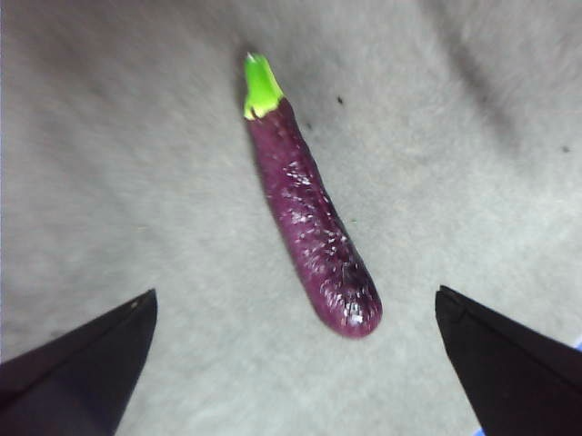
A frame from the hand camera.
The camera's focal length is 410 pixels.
Q: How wide is the eggplant, so I know how far to open the claw?
A: about 3.3 centimetres
Q: Need to know how long the eggplant is before moving on.
A: about 15.6 centimetres
Q: Tell me how far into the scene the eggplant sits, measured from the camera.
A: about 23.6 centimetres
